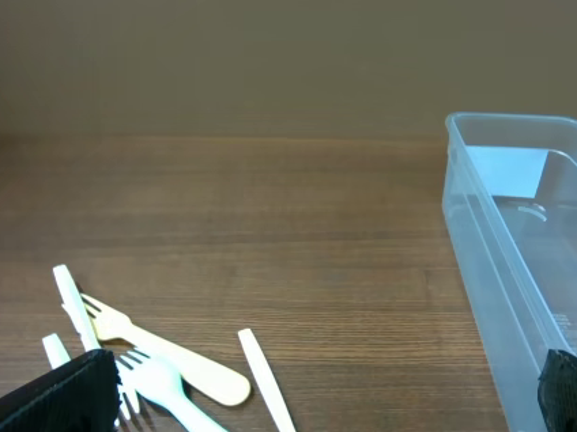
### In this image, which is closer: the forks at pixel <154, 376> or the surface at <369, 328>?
the forks at pixel <154, 376>

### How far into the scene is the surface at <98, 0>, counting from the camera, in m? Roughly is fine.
Its depth is about 0.55 m.

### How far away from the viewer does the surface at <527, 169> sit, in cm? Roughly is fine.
43 cm from the camera.

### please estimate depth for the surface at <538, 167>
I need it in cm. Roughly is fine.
Somewhere near 43 cm.

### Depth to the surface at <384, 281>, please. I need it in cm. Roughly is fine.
It's about 36 cm away.

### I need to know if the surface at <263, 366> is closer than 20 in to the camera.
Yep.

